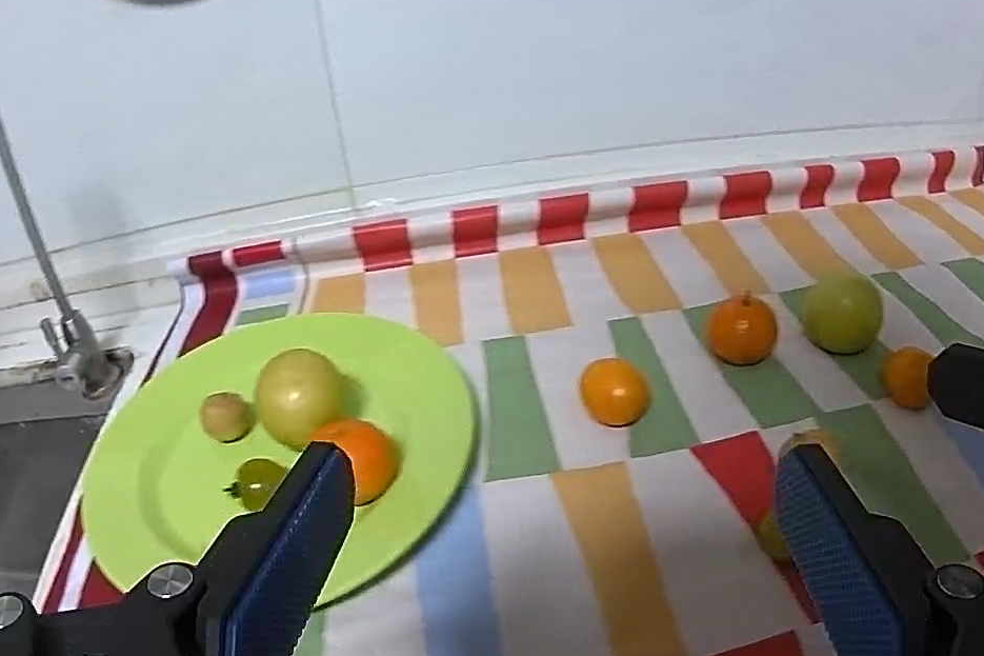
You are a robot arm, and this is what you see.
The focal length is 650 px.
**Question:** Hauling the green apple at x=843, y=307 over to the small orange at x=615, y=393, which side of the green apple at x=843, y=307 is the trailing side, right or left?
**Answer:** Right.

**Question:** Which direction, left or right from the camera's perspective, does the small orange at x=615, y=393 travel if someone pushes it directly toward the tap at x=88, y=370?
**Answer:** Left.

**Question:** After a quarter turn counterclockwise, is the green apple at x=843, y=307 above or below the tap at x=88, y=370?
**Answer:** Above.

